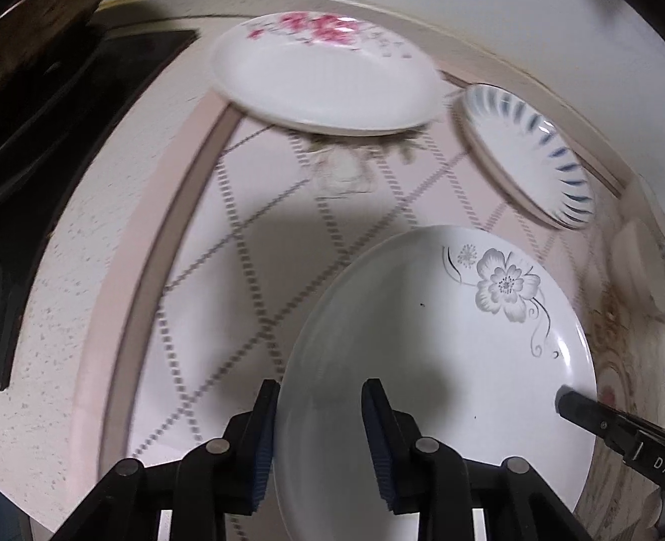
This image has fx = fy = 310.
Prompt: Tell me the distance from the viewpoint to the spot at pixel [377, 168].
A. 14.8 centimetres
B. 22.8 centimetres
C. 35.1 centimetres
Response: B.

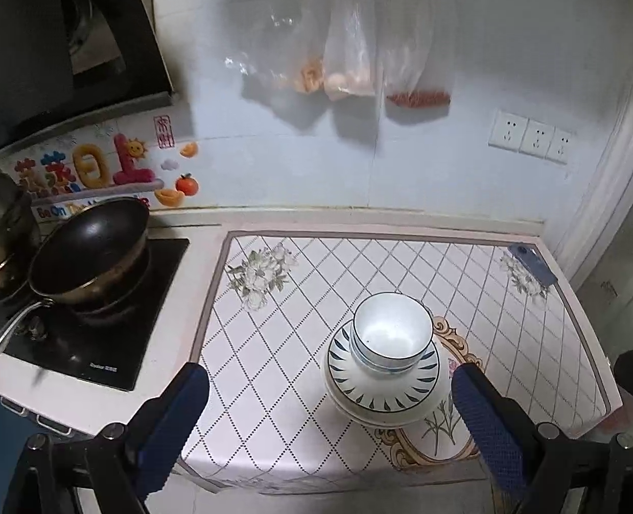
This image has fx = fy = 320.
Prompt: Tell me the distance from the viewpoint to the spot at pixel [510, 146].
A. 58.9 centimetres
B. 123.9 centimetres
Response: A.

